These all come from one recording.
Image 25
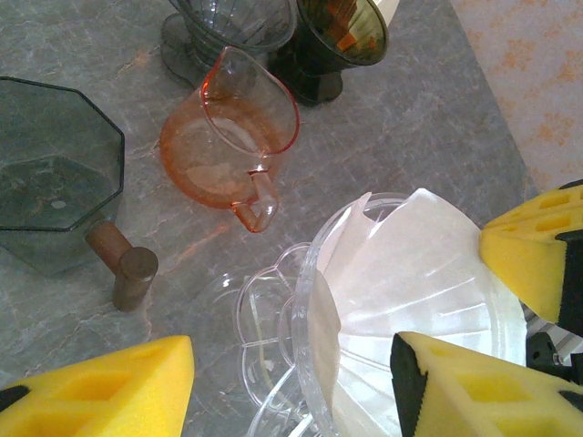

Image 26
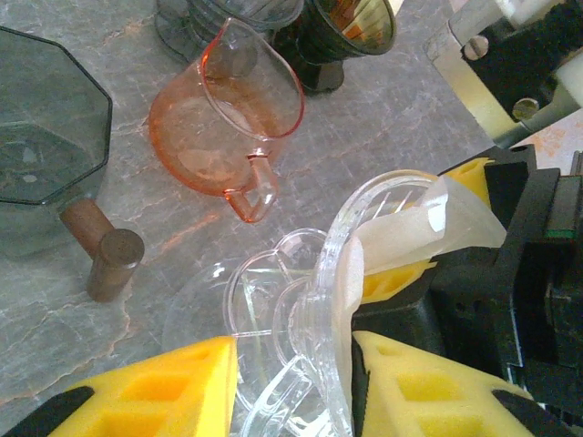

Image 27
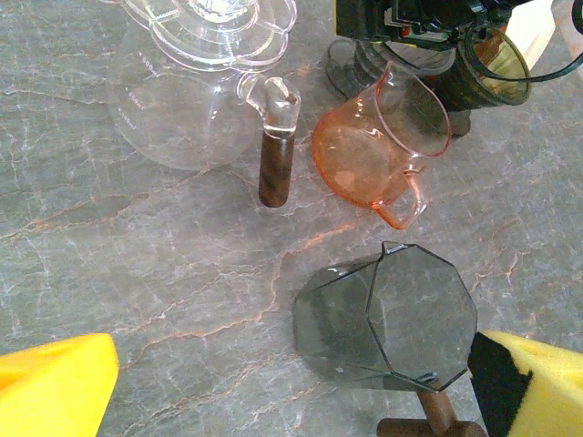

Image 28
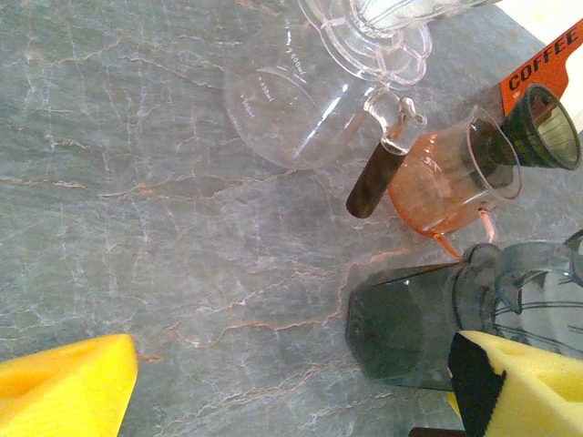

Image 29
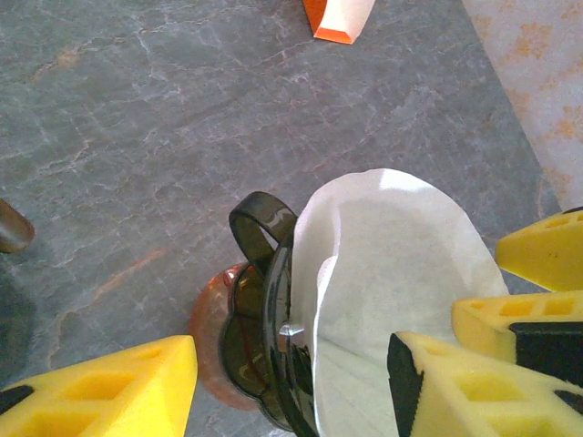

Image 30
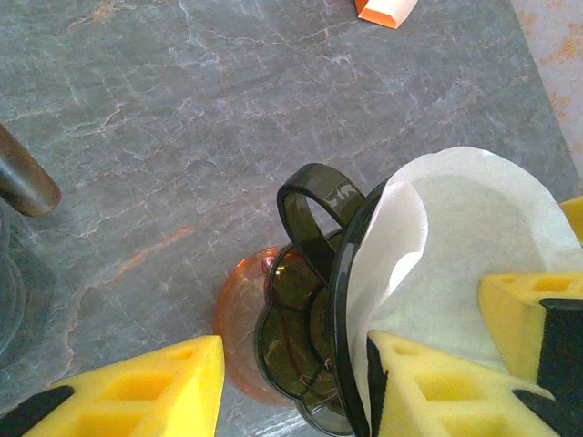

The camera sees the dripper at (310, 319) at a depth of 16 cm.
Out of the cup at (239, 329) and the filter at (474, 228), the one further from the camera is the cup.
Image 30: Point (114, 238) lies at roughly 22 cm from the camera.
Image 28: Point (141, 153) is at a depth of 24 cm.
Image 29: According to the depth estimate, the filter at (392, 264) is 16 cm from the camera.
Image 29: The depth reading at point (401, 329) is 16 cm.
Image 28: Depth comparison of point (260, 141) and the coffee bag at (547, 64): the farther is the coffee bag at (547, 64).
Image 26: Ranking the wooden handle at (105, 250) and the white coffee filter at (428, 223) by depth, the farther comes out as the wooden handle.
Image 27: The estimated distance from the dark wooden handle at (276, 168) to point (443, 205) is 23 cm.
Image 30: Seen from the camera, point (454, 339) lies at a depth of 13 cm.
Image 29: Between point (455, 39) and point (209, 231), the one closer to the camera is point (209, 231).
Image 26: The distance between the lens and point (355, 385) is 8 cm.
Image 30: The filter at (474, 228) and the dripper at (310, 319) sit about 8 cm from each other.
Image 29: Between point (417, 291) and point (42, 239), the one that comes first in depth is point (417, 291).
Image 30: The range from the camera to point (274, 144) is 29 cm.
